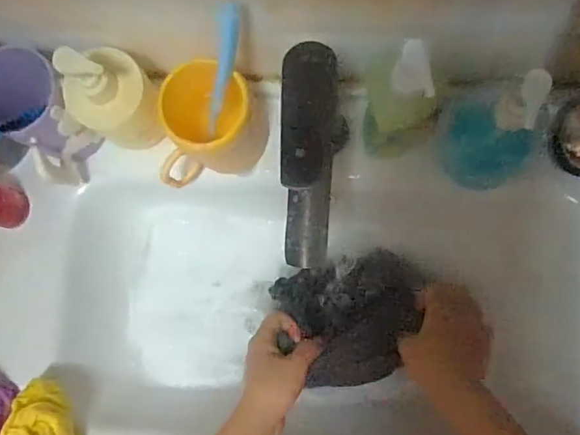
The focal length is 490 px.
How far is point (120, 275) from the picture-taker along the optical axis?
2.045ft

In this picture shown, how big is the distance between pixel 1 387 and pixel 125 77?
36.8 cm

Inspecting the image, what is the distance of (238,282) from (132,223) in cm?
15.4

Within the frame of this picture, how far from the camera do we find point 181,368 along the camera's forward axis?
24.25 inches

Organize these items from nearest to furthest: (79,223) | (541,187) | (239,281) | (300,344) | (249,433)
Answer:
(249,433), (300,344), (541,187), (79,223), (239,281)

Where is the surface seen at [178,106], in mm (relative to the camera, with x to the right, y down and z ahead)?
(-110, -106, 509)

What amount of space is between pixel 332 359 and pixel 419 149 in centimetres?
24.2

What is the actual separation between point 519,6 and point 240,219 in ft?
1.29

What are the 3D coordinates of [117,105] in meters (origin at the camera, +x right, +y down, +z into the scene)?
(-0.167, -0.106, 0.504)

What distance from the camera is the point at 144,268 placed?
0.64m

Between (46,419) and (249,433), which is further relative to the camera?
(46,419)

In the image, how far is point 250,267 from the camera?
2.166 ft

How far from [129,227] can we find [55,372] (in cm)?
19.2

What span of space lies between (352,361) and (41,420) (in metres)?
0.33

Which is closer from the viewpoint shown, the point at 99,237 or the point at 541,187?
the point at 541,187

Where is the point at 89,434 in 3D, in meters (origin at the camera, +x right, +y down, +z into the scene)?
(-0.231, 0.251, 0.549)

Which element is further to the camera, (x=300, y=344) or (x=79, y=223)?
(x=79, y=223)

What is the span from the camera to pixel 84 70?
1.466 feet

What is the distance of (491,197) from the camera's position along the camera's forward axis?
0.57 m

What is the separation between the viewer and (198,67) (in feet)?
1.64

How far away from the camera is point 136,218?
25.20 inches

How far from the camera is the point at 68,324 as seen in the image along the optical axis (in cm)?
57.5

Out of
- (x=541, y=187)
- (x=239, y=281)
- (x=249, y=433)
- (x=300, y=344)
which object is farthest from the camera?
(x=239, y=281)
